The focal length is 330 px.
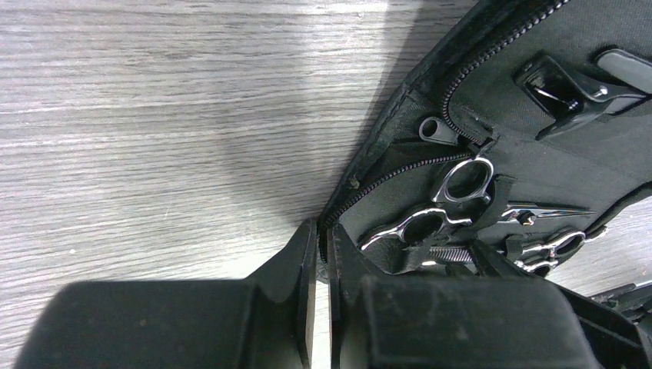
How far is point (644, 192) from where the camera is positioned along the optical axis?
211 mm

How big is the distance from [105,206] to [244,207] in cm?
4.7

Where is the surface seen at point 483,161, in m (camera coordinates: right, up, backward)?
(0.066, 0.010, -0.140)

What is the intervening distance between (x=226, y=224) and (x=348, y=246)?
55mm

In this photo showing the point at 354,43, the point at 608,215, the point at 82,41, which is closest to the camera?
the point at 82,41

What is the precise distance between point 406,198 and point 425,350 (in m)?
0.121

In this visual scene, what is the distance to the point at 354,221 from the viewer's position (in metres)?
0.148

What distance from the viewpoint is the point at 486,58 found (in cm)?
10.1

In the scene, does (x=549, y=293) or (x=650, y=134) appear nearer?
(x=549, y=293)

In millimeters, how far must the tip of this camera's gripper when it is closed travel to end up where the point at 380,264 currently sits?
43

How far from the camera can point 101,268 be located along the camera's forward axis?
0.128 m

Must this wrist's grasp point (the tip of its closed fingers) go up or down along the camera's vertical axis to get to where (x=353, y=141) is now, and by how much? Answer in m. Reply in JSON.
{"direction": "up", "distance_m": 0.035}

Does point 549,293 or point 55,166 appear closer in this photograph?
point 549,293

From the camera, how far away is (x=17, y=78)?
8.4cm

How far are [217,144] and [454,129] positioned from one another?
8.5cm

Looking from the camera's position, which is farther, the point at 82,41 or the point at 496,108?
the point at 496,108

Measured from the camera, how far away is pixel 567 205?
0.649 ft

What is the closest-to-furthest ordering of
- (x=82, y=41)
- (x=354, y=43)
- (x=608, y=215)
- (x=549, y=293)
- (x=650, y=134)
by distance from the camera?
1. (x=549, y=293)
2. (x=82, y=41)
3. (x=354, y=43)
4. (x=650, y=134)
5. (x=608, y=215)

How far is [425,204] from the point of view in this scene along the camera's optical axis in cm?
15.3

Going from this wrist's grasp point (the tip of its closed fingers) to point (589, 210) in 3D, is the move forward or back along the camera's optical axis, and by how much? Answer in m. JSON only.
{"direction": "forward", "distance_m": 0.057}

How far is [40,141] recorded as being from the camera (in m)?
0.094

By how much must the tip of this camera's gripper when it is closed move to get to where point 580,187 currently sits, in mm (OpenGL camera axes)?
(150, 17, -40)

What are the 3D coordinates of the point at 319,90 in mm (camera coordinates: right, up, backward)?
(-2, 32, -112)

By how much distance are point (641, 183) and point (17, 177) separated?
31.1 centimetres

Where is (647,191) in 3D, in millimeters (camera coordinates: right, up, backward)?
(206, -4, -211)

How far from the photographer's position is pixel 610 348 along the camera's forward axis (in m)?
0.139

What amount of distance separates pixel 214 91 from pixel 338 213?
69mm
